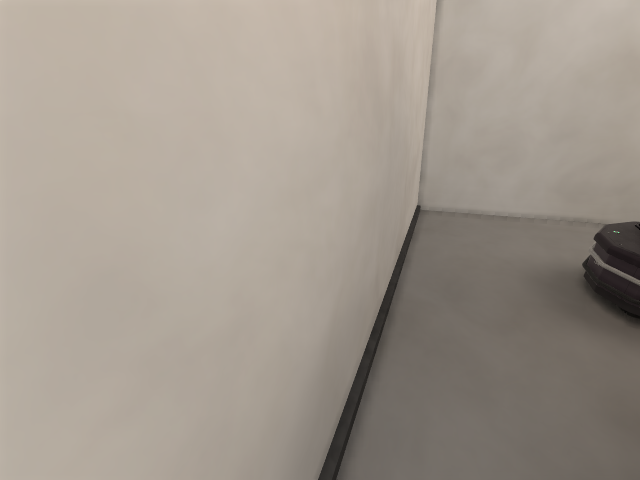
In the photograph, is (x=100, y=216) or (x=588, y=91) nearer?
(x=100, y=216)

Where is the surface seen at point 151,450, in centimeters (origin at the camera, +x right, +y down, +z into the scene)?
(-13.2, 16.4, 21.4)

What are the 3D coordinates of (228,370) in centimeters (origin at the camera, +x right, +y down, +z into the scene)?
(-9.6, 13.7, 28.8)

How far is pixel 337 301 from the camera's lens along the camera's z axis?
605 millimetres

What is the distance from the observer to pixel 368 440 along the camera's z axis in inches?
29.48

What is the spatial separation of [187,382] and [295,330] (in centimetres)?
20.3

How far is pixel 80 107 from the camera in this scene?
147 mm

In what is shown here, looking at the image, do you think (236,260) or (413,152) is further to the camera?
(413,152)

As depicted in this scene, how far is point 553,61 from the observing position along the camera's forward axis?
5.288 ft

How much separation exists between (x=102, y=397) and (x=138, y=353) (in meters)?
0.03

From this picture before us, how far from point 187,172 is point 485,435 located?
3.148 feet

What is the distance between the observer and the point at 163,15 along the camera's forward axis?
18.1 centimetres

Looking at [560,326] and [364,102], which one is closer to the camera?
[364,102]

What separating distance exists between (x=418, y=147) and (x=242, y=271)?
179.1 cm

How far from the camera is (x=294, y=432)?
473 mm

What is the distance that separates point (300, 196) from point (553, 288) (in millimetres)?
1451

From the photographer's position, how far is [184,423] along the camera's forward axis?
24.2 centimetres

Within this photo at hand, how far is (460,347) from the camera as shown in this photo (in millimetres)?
1007

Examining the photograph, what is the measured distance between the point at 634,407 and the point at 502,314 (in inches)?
16.59

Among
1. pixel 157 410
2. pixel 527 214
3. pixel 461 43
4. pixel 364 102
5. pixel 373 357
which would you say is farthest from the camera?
pixel 527 214

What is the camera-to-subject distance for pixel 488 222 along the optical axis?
6.492 ft

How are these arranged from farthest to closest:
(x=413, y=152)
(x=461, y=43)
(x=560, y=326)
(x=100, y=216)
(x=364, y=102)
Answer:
(x=461, y=43) > (x=413, y=152) > (x=560, y=326) > (x=364, y=102) > (x=100, y=216)

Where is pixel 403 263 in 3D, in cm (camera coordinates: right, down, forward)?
(46.7, 13.2, 153.4)
